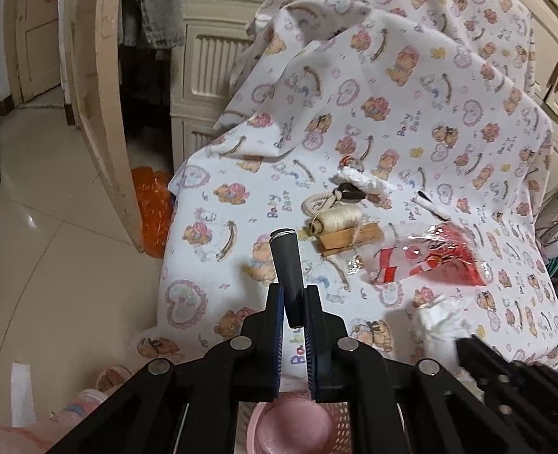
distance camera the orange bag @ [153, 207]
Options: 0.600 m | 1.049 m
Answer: 0.600 m
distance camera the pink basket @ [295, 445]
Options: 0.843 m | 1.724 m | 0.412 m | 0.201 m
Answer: 0.412 m
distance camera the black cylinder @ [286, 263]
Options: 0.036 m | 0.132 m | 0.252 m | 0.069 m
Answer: 0.132 m
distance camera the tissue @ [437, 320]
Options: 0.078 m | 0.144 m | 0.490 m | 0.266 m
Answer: 0.144 m
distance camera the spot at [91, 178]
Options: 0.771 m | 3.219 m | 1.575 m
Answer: 0.771 m
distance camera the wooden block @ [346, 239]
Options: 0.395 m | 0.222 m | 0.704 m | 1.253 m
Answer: 0.222 m
